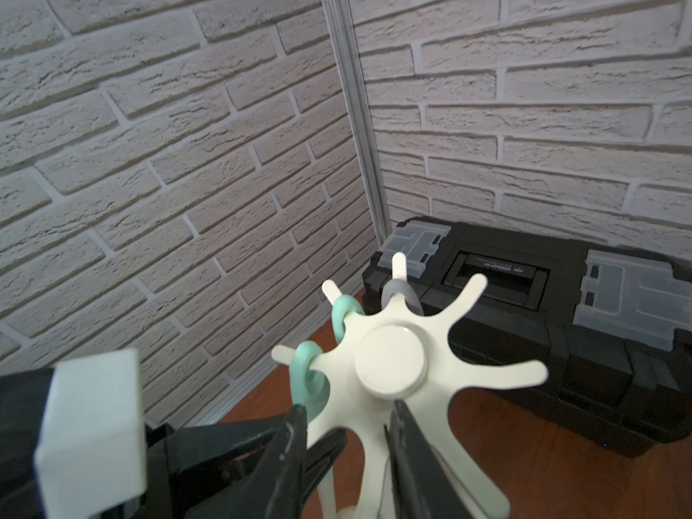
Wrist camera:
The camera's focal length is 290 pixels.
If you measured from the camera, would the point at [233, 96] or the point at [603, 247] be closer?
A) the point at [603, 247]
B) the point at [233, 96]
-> A)
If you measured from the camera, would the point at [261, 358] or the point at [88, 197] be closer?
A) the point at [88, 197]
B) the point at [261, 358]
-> A)
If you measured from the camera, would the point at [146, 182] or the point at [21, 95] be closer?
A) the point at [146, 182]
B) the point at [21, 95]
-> B)
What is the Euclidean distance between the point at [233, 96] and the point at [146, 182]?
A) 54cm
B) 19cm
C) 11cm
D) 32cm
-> B)
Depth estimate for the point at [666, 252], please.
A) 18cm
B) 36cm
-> B)
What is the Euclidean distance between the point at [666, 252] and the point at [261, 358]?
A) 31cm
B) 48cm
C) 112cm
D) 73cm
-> D)
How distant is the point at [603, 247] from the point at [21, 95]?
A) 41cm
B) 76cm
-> B)
